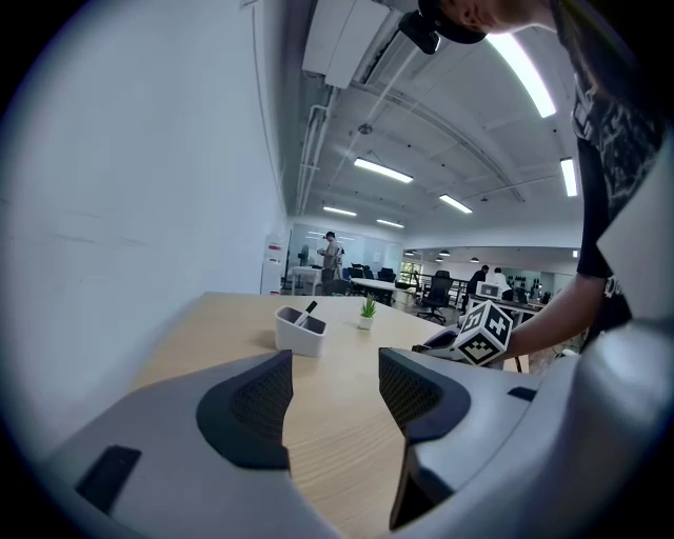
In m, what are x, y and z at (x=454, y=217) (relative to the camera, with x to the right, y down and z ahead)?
(4.063, -1.847, 4.591)

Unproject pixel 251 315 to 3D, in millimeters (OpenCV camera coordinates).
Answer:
(-306, 160, 521)

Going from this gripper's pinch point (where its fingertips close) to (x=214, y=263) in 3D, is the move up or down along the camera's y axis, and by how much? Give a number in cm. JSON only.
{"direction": "up", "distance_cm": 9.6}

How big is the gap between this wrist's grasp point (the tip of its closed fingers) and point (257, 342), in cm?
35.2

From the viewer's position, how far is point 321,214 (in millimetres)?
5160

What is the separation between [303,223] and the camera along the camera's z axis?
5.116 metres

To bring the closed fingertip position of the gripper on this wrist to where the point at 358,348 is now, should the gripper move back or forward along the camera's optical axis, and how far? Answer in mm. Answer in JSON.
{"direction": "forward", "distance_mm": 303}

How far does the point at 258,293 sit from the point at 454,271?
5.743 m

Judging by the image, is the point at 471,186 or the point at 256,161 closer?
the point at 256,161

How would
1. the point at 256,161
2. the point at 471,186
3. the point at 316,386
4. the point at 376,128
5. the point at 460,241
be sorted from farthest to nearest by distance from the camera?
the point at 460,241 > the point at 471,186 > the point at 376,128 > the point at 256,161 > the point at 316,386

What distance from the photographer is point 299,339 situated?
340 mm

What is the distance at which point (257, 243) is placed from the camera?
1919 mm

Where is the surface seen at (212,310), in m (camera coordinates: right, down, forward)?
(-0.455, 0.144, 0.488)

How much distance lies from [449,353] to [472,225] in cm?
609.8

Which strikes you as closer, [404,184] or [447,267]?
[404,184]

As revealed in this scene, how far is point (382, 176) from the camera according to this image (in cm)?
410.9

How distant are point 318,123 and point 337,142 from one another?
1.586m

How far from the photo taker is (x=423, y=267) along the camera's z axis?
194.65 inches

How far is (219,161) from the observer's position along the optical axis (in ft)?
2.090

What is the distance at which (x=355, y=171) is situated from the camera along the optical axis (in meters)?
4.082

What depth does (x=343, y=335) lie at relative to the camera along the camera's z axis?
19.21 inches

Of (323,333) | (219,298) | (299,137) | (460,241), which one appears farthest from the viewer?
(460,241)

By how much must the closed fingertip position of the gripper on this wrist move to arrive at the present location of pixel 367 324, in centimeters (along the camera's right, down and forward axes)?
(10.3, 14.2, 44.3)

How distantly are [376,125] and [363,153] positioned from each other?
940 millimetres

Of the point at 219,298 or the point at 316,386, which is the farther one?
the point at 219,298

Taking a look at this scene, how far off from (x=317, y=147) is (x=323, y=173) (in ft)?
7.964

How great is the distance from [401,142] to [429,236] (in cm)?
324.3
